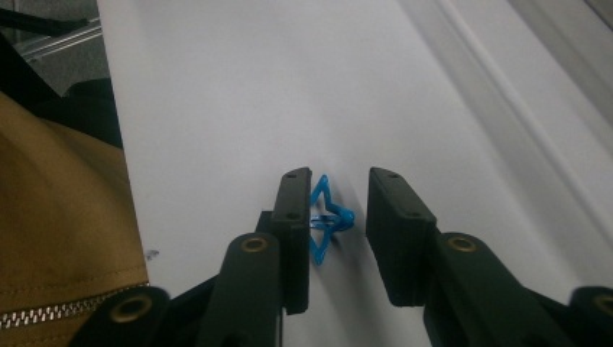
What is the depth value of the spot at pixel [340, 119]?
0.134 m
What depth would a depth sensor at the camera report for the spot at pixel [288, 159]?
0.130 m
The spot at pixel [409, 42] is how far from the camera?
0.144 m
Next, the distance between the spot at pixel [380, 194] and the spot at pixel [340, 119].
0.059 m
